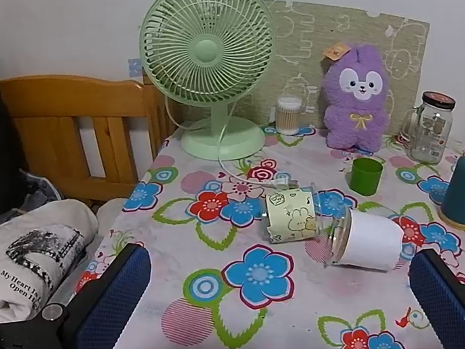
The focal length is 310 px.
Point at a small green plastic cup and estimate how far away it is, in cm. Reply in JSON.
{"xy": [367, 176], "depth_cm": 48.3}
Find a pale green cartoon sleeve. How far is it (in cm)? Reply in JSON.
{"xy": [291, 215], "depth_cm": 37.0}
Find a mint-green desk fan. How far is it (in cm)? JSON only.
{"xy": [209, 56], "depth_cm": 43.7}
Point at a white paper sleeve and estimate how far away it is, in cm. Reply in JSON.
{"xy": [365, 240], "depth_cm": 33.1}
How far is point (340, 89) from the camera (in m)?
0.61
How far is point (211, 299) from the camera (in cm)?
31.3
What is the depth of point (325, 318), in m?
0.30
